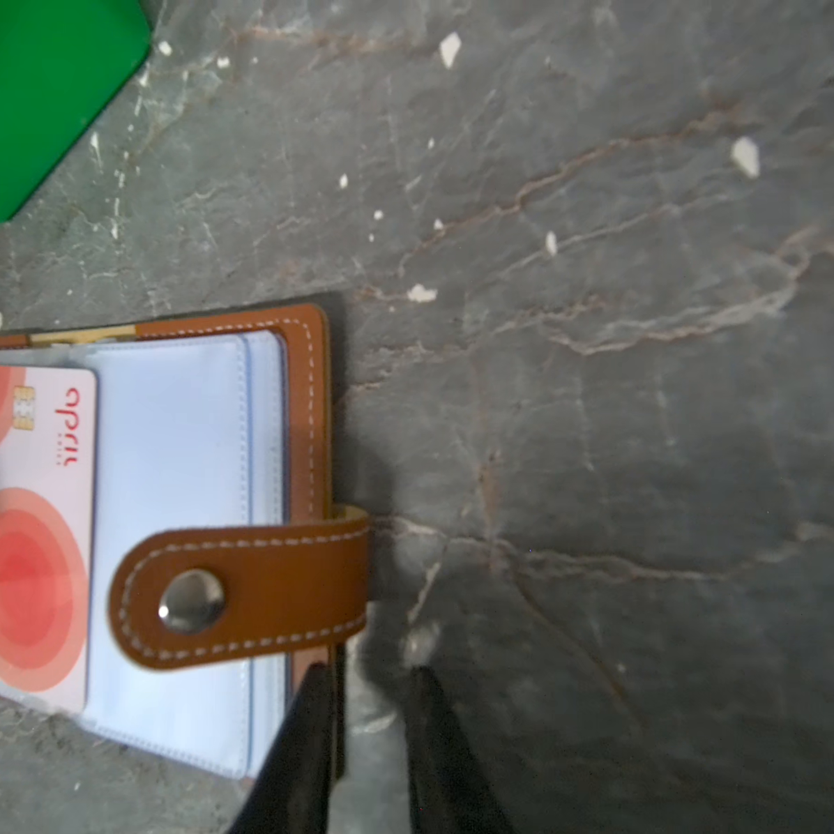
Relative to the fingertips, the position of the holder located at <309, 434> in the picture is higher.
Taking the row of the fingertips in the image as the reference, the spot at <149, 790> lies below it.
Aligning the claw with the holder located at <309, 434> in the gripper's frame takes 12 millimeters left and 39 millimeters up.
